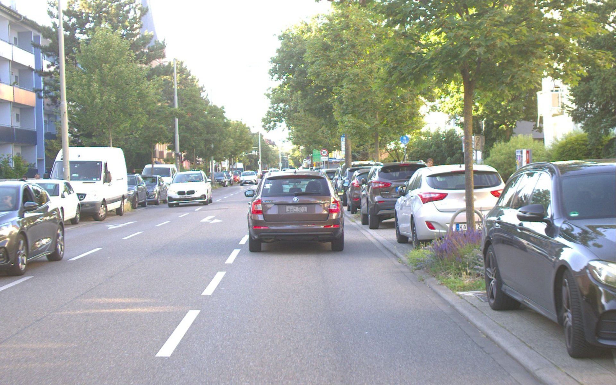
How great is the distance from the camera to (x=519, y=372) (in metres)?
8.19

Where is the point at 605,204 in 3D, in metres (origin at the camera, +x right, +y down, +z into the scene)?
(2.96, 0.15, 10.86)

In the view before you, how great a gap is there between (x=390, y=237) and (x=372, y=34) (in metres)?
11.6

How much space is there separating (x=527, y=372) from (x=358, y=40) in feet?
80.5

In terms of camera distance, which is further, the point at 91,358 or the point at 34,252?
the point at 34,252

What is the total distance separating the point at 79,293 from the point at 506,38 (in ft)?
21.9

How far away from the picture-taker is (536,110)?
62.6m

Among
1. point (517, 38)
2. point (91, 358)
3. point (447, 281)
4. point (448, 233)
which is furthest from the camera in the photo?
point (448, 233)

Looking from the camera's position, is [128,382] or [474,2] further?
[474,2]

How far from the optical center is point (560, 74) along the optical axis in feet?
57.9

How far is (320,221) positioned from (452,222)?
2.23m

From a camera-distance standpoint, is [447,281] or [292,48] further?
[292,48]

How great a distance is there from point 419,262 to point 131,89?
31093 millimetres

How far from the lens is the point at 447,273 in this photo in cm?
1487

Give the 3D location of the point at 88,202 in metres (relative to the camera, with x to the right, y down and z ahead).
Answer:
(-7.07, 0.45, 35.74)

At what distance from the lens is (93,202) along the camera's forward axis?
37449 millimetres

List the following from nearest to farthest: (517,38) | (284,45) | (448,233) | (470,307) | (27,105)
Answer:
(470,307), (517,38), (448,233), (284,45), (27,105)

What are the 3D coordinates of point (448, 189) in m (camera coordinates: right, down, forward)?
(2.37, 0.02, 18.26)

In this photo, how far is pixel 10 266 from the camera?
637 inches

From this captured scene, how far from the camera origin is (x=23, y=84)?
74.1m

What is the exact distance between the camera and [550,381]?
25.1ft

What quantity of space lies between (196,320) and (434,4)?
7584 mm

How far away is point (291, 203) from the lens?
18.7m
